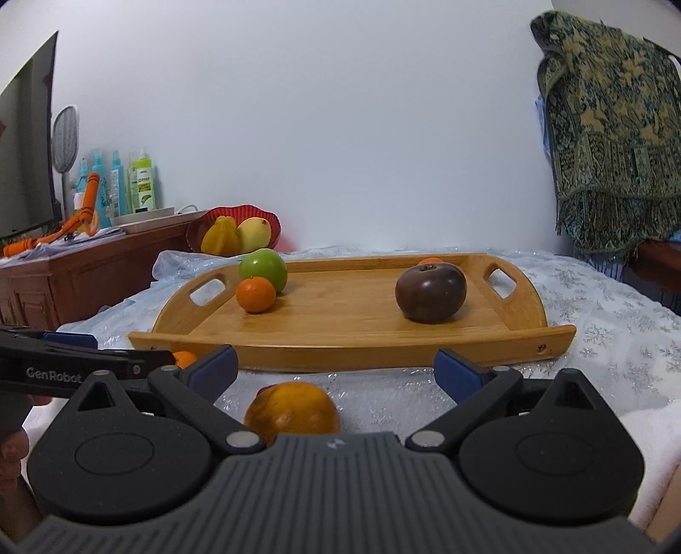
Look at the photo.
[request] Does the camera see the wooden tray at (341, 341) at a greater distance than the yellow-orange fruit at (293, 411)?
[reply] yes
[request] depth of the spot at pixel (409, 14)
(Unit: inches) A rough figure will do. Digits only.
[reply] 24
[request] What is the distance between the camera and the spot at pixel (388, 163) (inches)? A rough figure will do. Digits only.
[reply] 29
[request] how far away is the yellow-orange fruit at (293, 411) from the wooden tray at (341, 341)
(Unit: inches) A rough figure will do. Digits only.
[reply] 3
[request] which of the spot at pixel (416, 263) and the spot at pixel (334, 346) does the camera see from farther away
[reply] spot at pixel (416, 263)
